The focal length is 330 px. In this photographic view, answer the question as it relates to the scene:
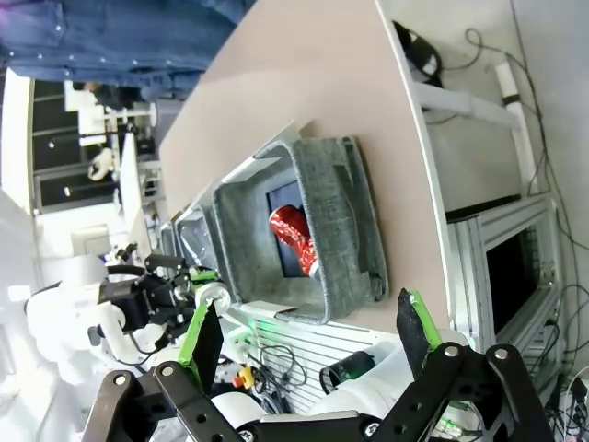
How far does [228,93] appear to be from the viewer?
0.698 meters

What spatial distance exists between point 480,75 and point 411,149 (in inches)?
34.14

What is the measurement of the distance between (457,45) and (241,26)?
0.803 metres

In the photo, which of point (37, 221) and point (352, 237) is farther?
point (37, 221)

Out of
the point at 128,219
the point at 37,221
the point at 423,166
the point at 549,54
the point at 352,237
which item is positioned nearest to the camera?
the point at 423,166

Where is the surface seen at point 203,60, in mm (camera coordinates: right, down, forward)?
(-247, -453, 812)

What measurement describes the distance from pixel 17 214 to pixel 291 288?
217.28 inches

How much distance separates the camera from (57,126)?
15.383 ft

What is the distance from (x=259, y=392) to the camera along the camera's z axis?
1.152m

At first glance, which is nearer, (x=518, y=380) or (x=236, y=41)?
(x=518, y=380)

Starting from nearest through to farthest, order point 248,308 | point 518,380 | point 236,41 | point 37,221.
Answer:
point 518,380 → point 248,308 → point 236,41 → point 37,221

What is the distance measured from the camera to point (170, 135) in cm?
116.1

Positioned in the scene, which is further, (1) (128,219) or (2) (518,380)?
(1) (128,219)

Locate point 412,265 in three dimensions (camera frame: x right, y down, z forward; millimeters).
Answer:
(139, 45, 378)

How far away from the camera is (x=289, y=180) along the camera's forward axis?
540mm

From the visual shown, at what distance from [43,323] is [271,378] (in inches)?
32.95

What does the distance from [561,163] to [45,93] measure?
680.5 cm

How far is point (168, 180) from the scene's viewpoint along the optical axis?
4.216 feet

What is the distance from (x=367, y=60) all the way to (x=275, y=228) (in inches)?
11.12

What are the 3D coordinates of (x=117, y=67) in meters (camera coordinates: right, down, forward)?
(-0.479, -0.431, 0.748)

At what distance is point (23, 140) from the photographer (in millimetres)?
4165

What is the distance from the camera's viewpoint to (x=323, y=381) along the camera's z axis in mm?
674

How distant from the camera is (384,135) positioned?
0.378 meters
